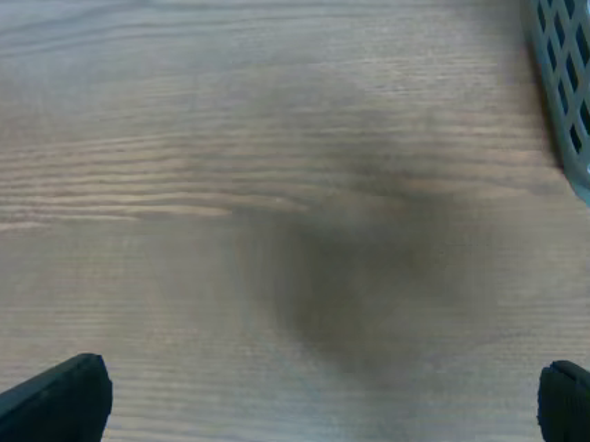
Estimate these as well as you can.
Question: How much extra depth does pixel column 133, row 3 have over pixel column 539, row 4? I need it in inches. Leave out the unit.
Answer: 6.2

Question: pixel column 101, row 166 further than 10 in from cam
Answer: Yes.

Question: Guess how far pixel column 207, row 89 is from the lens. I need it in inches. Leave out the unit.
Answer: 16.0

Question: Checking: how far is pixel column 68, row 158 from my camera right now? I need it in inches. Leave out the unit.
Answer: 15.9

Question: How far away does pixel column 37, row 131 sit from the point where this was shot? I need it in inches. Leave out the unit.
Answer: 16.6

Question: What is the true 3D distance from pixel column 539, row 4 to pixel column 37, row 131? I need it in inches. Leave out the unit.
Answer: 17.0

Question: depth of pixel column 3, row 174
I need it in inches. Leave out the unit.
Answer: 16.1

